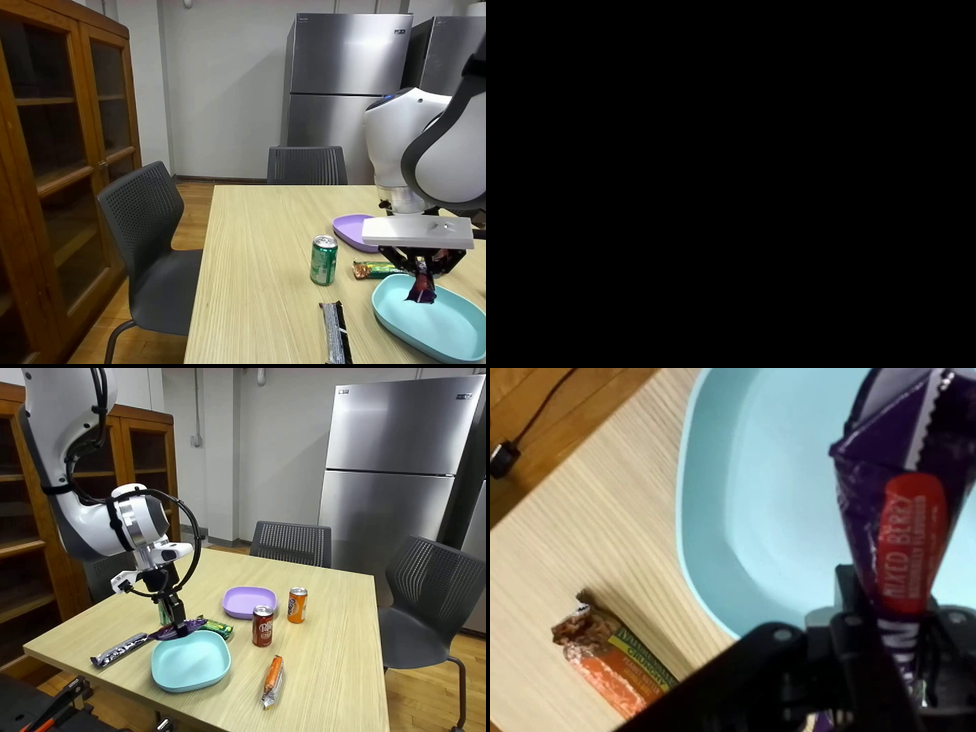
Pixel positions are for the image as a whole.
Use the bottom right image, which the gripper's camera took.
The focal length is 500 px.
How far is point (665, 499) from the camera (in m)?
0.291
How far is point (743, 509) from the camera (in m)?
0.276
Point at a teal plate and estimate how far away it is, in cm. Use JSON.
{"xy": [782, 481], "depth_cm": 26.0}
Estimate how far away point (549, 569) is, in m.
0.353
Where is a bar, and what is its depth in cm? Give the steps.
Position in the image: (925, 454)
Endpoints: (836, 477), (956, 523)
Span in the image = √((956 − 836)² + (523 − 477)²) = 129 px
True span ≈ 3.2 cm
Depth = focal length × true span / span in the image = 500 × 3.2 / 129 = 12.4 cm
